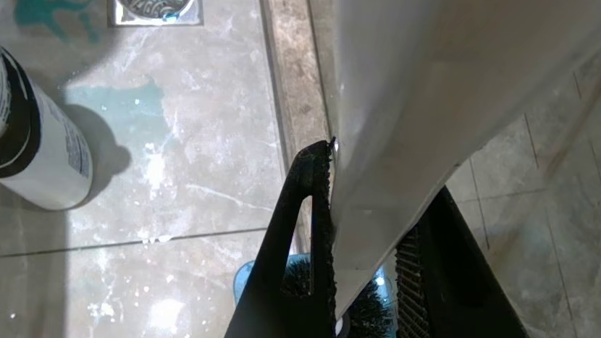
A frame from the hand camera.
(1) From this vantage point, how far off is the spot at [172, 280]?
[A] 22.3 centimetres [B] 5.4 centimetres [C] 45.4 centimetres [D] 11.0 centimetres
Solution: [C] 45.4 centimetres
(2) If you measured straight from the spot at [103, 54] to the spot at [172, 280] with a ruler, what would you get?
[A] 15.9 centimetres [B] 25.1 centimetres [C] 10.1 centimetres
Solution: [B] 25.1 centimetres
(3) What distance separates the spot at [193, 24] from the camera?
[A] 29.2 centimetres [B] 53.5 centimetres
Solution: [B] 53.5 centimetres
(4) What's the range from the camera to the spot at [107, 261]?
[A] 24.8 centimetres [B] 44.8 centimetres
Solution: [B] 44.8 centimetres
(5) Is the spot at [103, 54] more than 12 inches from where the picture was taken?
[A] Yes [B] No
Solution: [A] Yes
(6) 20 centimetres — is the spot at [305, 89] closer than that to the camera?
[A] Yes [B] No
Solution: [B] No
